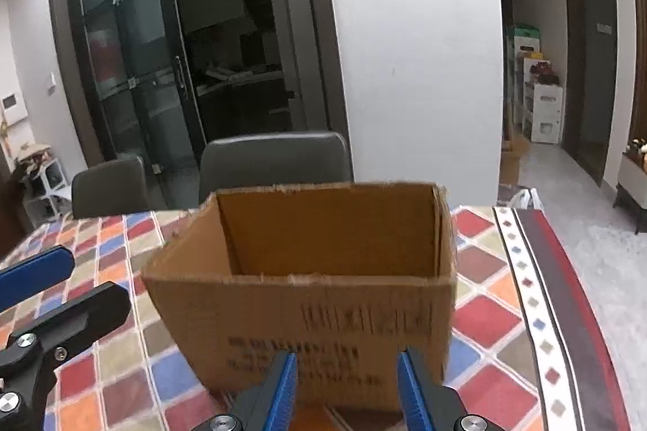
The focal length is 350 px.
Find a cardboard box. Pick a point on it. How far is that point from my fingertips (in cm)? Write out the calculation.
Where the fingertips would meet: pixel (350, 360), depth: about 12.9 cm
Cardboard box: pixel (309, 291), depth: about 20.6 cm
Forward = object depth - fingertip depth = 20.6 - 12.9 = 7.7 cm
Right of the fingertips: about -2.4 cm
Down from the fingertips: about -2.0 cm
Straight-line distance = sqrt(forward^2 + right^2 + down^2) = sqrt(7.7^2 + (-2.4)^2 + (-2.0)^2) = 8.3 cm
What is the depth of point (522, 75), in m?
2.892
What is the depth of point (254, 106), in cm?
316.4
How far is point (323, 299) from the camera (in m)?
0.209
